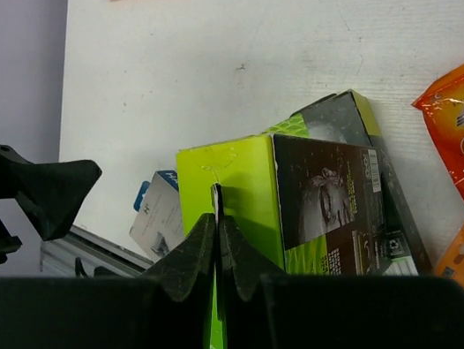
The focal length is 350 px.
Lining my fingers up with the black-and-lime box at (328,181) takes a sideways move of 63 millimeters to the right.
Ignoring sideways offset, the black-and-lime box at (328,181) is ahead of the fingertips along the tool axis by 36 millimeters.
